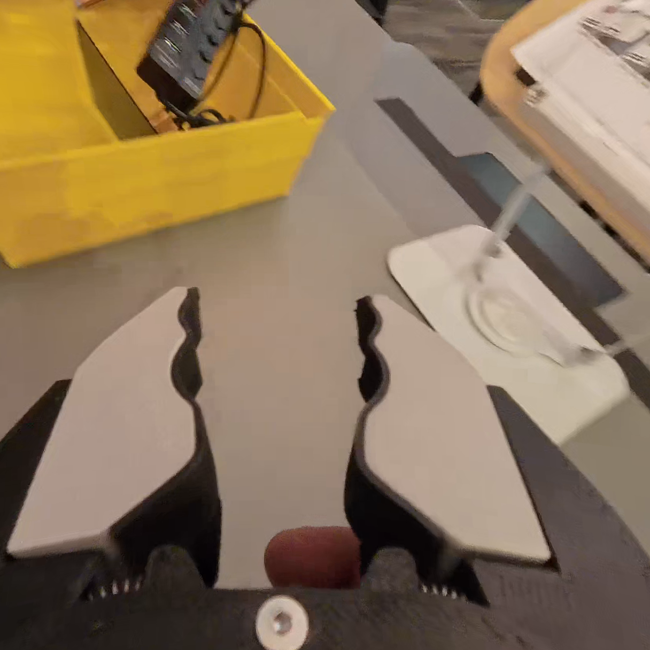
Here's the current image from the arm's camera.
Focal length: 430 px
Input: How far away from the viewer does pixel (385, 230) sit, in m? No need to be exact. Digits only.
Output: 0.47
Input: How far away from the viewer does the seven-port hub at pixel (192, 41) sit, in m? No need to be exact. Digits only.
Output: 0.32
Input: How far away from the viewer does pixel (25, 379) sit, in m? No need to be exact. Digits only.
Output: 0.27
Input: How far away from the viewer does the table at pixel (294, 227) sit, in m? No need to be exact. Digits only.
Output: 0.43
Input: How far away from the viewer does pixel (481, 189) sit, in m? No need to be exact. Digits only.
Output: 0.58
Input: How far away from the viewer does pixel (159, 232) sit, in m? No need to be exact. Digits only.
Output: 0.37
